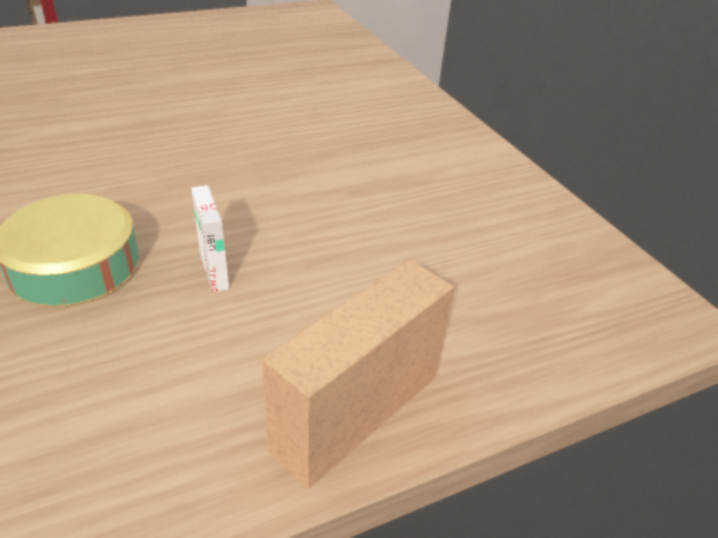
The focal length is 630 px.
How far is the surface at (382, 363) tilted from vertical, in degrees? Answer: 0 deg
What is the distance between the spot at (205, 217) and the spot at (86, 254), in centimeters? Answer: 7.8cm
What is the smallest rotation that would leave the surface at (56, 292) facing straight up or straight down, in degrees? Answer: 90 deg
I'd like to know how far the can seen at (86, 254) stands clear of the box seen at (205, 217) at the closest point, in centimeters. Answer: 4.1cm
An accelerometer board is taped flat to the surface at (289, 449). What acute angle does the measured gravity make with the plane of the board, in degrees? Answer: 0 deg
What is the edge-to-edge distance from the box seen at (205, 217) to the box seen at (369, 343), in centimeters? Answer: 11.5cm
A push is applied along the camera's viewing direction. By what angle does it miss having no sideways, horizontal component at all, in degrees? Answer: 50 deg
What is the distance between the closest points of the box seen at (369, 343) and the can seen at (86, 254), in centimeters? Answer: 16.1cm
